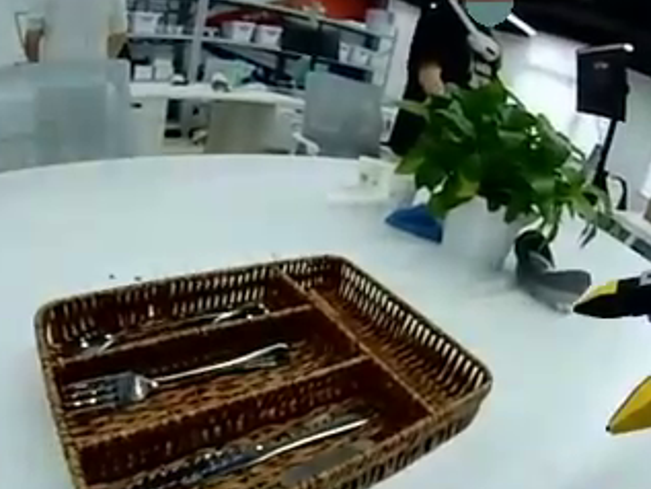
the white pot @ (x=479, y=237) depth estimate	74.8cm
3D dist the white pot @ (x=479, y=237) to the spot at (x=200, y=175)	58.5cm
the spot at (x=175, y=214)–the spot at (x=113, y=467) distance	50.8cm
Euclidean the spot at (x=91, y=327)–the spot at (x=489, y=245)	65.2cm
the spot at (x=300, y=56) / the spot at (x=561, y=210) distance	435.7cm
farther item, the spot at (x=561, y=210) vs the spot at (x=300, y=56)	The spot at (x=300, y=56)
